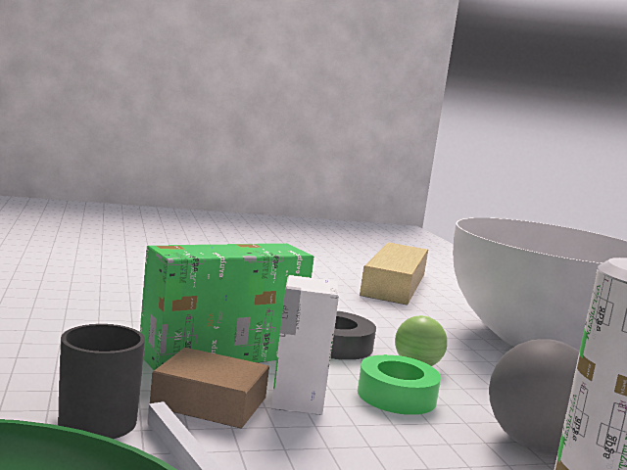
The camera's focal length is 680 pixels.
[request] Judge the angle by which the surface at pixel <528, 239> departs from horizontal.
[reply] 85°
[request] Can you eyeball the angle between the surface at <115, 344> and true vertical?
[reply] 1°
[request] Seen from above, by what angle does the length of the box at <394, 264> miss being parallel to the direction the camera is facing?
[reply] 14°
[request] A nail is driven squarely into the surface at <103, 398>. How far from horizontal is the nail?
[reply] 1°
